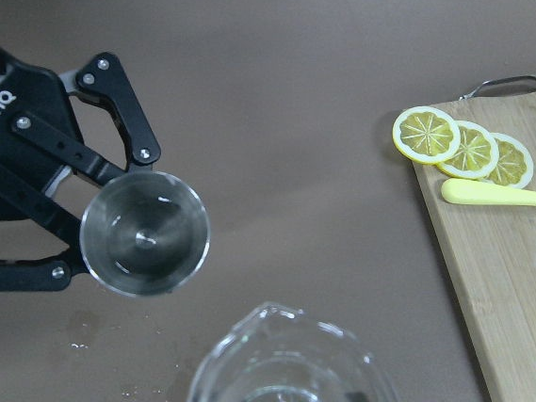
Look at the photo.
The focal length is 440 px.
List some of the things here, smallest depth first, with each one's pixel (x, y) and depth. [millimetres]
clear glass pitcher: [277, 353]; 350 mm
lemon slice: [477, 155]; 390 mm
lemon slice: [514, 167]; 390 mm
lemon slice: [424, 135]; 400 mm

